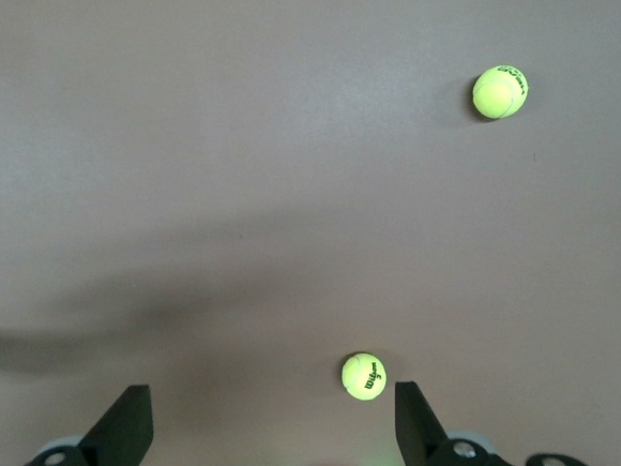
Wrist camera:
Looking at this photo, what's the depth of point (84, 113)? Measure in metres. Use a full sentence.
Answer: Point (84, 113) lies at roughly 0.588 m from the camera.
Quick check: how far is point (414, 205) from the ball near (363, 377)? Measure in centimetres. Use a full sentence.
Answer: The vector from point (414, 205) to the ball near (363, 377) has a length of 26.6 cm.
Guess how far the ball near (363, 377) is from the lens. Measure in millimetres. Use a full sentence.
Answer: From the lens, the ball near (363, 377) is about 611 mm away.
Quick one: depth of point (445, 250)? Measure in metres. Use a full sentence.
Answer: The camera sees point (445, 250) at a depth of 0.630 m.
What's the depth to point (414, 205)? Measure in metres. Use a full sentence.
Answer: Along the camera's viewing axis, point (414, 205) is 0.616 m out.
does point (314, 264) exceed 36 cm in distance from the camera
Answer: yep
